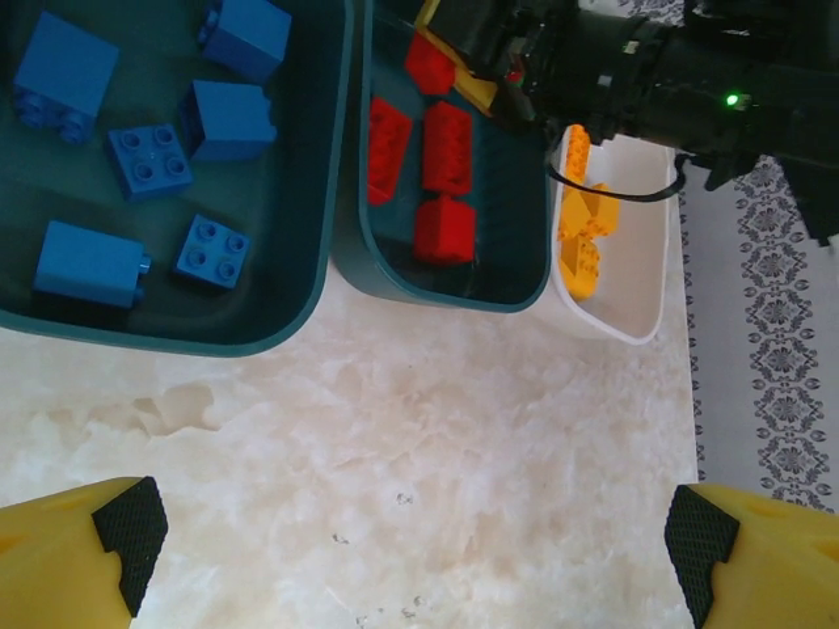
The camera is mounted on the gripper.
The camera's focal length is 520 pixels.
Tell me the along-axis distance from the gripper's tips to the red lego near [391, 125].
The red lego near [391, 125] is 0.31 meters ahead.
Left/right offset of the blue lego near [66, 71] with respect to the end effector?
From here, 0.16 meters to the left.
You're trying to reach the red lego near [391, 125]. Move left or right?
For the red lego near [391, 125], it's left.
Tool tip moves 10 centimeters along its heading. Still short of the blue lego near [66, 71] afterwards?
Yes.
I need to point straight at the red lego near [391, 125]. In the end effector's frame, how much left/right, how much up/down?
It's 0.02 meters to the left and 0.04 meters up.
